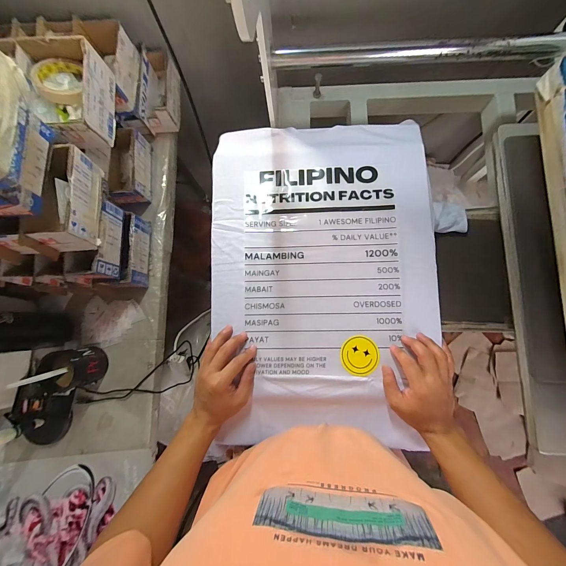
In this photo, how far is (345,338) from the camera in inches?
18.79

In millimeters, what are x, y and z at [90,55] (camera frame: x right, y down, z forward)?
(-336, -397, 479)

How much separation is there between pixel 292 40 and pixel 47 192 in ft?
2.003

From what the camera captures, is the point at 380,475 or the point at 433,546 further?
the point at 380,475

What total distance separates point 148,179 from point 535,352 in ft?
2.873

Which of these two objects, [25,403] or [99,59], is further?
[25,403]

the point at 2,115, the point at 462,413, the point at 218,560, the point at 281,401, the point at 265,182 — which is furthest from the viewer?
the point at 462,413

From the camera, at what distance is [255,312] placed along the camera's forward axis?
1.624 ft

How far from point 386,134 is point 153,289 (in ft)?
2.006

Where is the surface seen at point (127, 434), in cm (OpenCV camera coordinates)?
(-34.4, 33.5, 60.5)

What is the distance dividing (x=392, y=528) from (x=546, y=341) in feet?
1.432

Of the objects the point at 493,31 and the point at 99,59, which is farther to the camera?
the point at 493,31

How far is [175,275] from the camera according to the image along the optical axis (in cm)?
151.5

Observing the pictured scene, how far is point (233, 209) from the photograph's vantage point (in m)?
0.524

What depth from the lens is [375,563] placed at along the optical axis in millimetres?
191

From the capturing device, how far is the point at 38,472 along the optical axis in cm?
61.0

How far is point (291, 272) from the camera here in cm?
50.0

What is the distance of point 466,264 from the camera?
2.129 feet

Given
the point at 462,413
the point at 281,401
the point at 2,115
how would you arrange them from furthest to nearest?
the point at 462,413 > the point at 281,401 > the point at 2,115

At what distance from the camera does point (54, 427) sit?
0.611 metres

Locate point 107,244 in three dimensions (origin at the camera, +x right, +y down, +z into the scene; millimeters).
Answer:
(-340, -74, 531)

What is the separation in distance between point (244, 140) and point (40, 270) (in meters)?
0.465

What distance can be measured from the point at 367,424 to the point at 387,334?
15.4 centimetres
